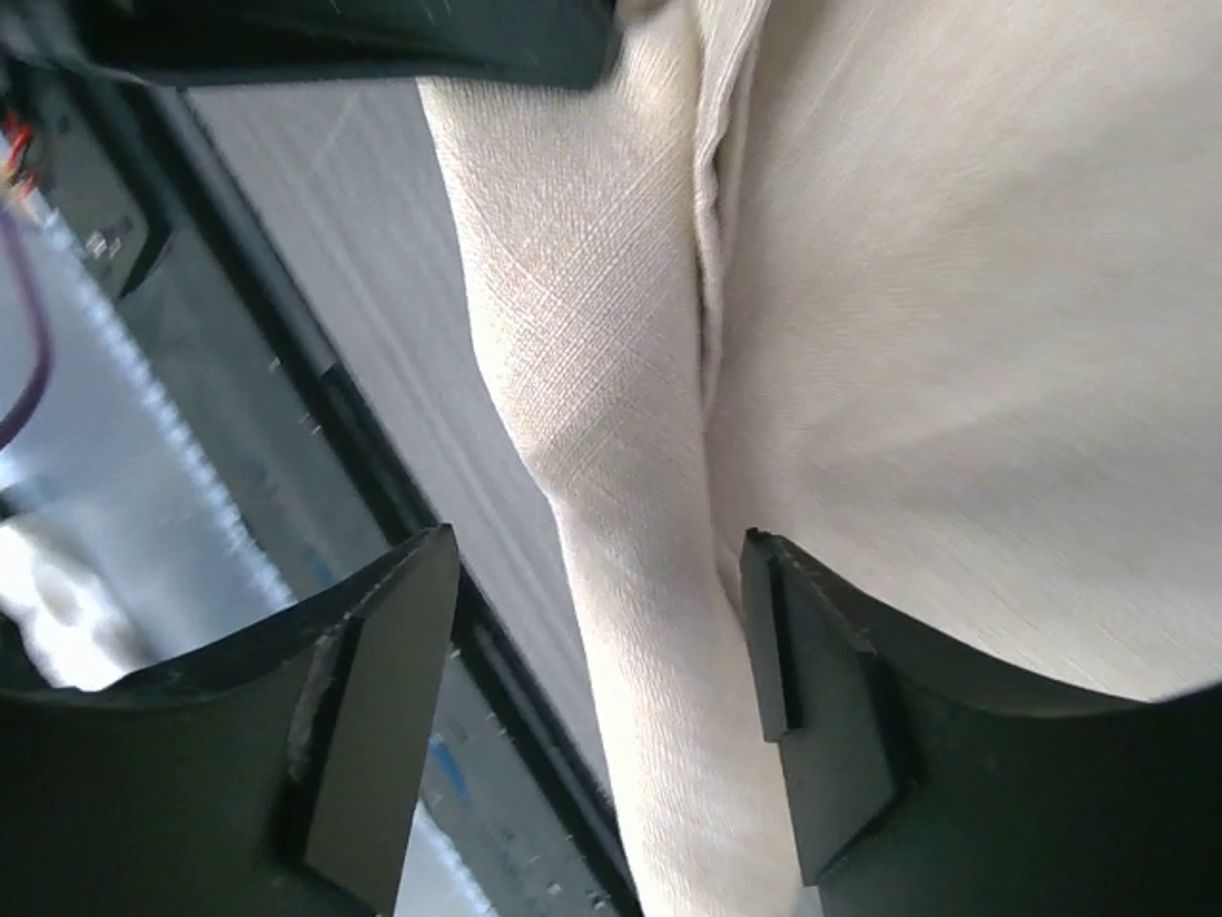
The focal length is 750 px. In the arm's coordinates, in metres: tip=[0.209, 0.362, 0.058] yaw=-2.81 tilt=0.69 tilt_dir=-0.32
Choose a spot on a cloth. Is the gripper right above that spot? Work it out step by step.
Cloth: pixel (854, 281)
Going straight down, the gripper lands at: (601, 546)
Gap right in the image ~ 0.032 m
Gap up in the image ~ 0.051 m
Image right, in the arm's axes = (cos(yaw), sin(yaw)) = (cos(-2.81), sin(-2.81)) = (-0.946, -0.326)
Image up, in the arm's axes = (-sin(yaw), cos(yaw)) = (0.326, -0.946)
Move = gap right * image right + gap up * image up = 0.032 * (-0.946, -0.326) + 0.051 * (0.326, -0.946) = (-0.014, -0.059) m
Goal = tip + move = (0.209, 0.362) + (-0.014, -0.059) = (0.195, 0.303) m
Length of the move = sqrt((-0.014)**2 + (-0.059)**2) = 0.061 m
Lined up (within 0.02 m)? 0.061 >= 0.02, so no
